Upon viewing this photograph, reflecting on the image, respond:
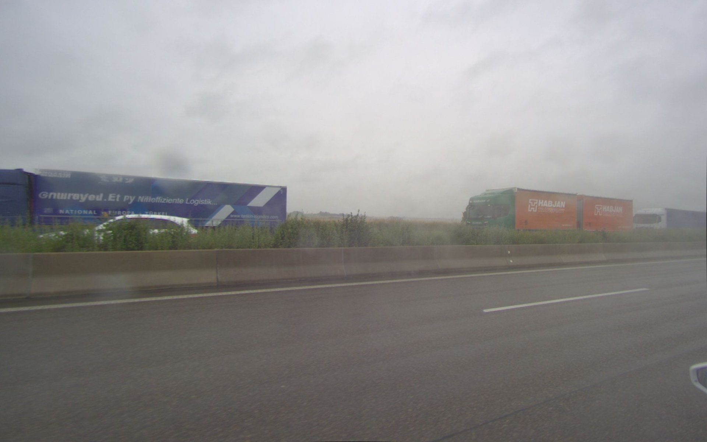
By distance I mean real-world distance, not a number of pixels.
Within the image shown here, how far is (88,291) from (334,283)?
528 cm

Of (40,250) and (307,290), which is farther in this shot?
(307,290)

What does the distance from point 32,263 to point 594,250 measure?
20.4 meters

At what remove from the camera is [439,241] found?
13193 millimetres

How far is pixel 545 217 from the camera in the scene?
26972 mm

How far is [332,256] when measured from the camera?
34.6 ft

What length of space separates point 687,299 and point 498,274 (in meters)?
4.39

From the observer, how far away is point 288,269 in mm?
9767

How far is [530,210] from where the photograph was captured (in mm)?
25909

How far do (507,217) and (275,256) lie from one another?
64.9ft

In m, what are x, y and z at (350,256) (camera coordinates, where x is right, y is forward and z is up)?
(-0.16, 10.86, -0.96)

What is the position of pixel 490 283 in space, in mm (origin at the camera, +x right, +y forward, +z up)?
(3378, 9143, -1460)

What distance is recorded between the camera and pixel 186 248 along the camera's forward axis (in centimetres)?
870

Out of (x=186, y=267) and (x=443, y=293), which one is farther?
(x=186, y=267)

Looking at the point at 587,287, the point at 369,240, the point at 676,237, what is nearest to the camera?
the point at 587,287

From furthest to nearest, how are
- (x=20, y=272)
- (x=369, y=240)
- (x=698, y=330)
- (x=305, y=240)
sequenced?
(x=369, y=240)
(x=305, y=240)
(x=20, y=272)
(x=698, y=330)

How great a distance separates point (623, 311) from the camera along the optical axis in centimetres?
637

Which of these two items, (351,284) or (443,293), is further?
(351,284)

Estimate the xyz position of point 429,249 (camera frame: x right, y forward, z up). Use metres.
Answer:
(2.50, 12.34, -0.86)

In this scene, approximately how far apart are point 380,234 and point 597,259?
11.7 metres

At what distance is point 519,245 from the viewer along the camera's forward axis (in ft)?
48.0

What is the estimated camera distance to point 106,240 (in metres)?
8.59

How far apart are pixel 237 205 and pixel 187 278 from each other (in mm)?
16233
